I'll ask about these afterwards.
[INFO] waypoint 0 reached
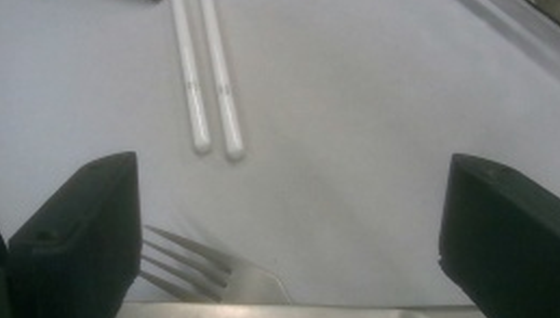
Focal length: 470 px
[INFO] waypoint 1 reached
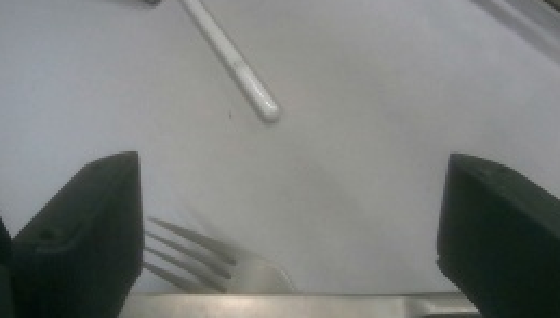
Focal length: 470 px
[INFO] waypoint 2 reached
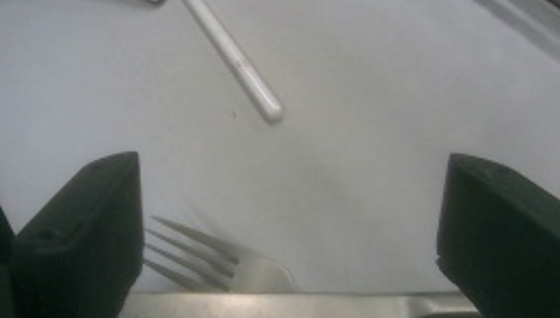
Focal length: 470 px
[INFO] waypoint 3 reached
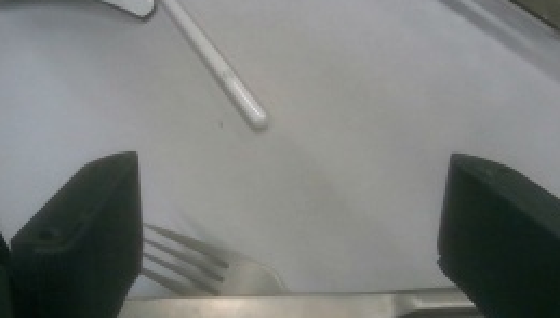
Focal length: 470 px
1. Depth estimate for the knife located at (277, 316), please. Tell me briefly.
Close to 17.8 cm.
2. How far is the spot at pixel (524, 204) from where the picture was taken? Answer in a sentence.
It's about 8.0 cm away.
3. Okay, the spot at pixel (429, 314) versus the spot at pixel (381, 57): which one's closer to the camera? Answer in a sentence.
The nearer one is the spot at pixel (429, 314).
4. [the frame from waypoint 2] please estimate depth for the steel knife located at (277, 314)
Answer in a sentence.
It's 17.4 cm away.
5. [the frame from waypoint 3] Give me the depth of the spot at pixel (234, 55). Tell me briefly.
Roughly 24.3 cm from the viewpoint.
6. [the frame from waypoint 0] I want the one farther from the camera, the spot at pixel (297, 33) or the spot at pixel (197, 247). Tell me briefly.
The spot at pixel (297, 33), by depth.
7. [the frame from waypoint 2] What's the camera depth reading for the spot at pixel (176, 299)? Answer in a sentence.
The depth is 17.4 cm.
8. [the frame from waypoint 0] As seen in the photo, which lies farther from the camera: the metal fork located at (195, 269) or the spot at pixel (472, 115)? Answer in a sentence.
The spot at pixel (472, 115) is further away.
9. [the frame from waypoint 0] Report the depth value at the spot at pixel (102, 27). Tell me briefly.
23.9 cm, roughly.
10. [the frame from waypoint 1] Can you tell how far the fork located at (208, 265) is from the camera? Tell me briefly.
Maybe 18.6 cm.
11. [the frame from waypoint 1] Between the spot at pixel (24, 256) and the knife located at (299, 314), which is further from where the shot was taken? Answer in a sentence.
The knife located at (299, 314) is the more distant one.
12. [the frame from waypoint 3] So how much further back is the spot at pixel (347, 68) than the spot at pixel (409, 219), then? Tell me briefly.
3.4 cm behind.
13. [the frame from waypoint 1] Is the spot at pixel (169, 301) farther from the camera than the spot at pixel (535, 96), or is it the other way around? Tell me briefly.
The spot at pixel (535, 96), I'd say.
